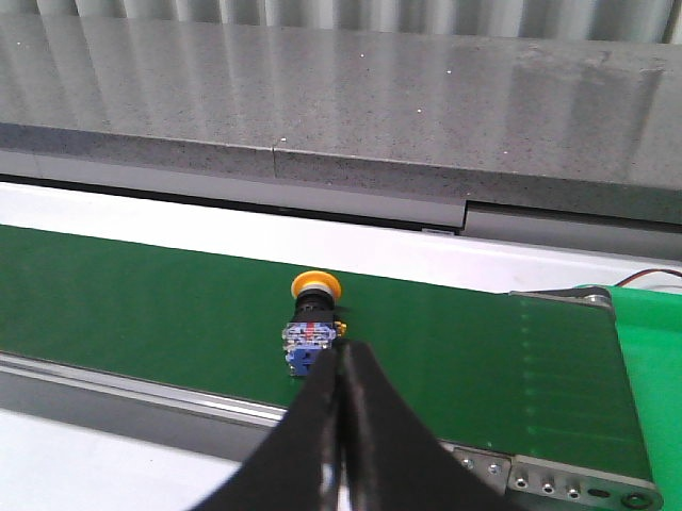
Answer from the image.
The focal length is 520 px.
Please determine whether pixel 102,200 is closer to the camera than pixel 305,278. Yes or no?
no
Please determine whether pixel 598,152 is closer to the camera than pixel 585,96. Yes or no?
yes
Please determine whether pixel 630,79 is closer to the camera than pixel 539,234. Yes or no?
no
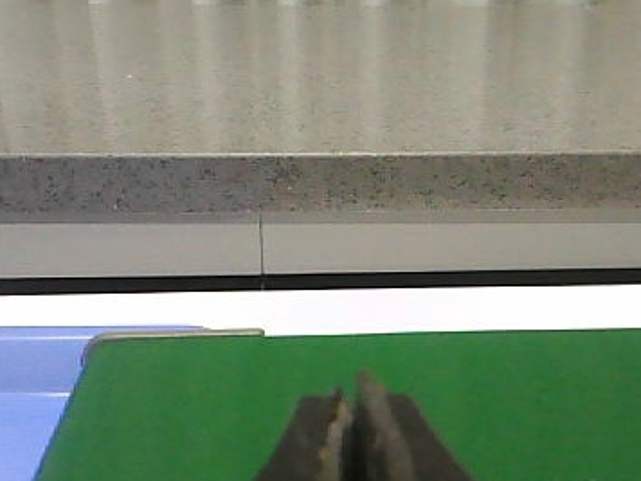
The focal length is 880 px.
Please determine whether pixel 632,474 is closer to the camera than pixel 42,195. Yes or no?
yes
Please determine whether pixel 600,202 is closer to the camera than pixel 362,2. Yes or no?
yes
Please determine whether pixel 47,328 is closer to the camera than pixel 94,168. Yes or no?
yes
